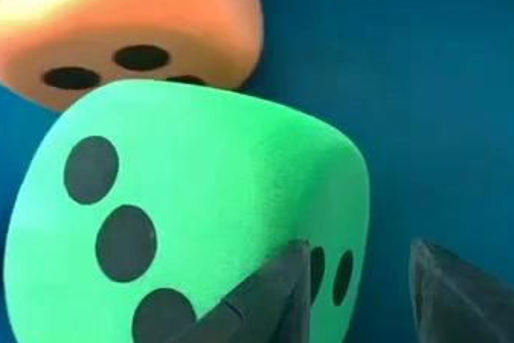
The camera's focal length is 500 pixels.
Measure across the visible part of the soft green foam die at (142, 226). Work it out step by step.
True size ≈ 9.8 cm
Opposite edges: (15, 207), (361, 260)
Size in pixels = √((361 − 15)² + (260 − 207)²) = 350 px
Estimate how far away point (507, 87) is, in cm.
18.1
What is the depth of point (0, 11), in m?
0.133
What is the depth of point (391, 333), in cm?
17.8
